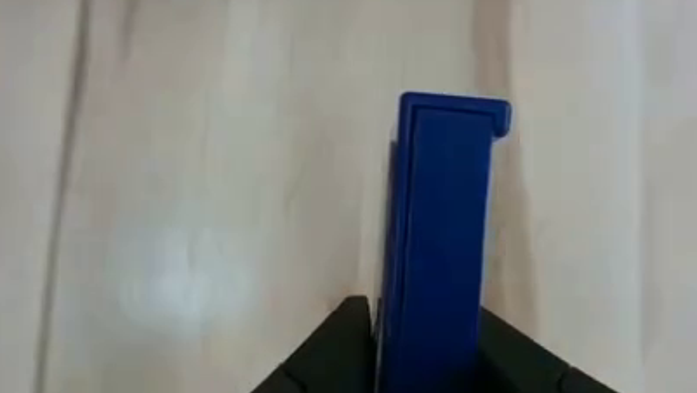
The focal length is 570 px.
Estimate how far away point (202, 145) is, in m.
0.167
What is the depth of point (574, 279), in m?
0.175
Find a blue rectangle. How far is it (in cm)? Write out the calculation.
Location: (449, 124)
Opposite edges: (381, 305), (478, 313)
Apparent span = sqrt((478 - 381)**2 + (313 - 305)**2) = 97 px
Physical span ~ 1.5 cm
Depth = focal length * physical span / apparent span = 570 * 1.5 / 97 = 8.8 cm
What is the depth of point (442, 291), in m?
0.085
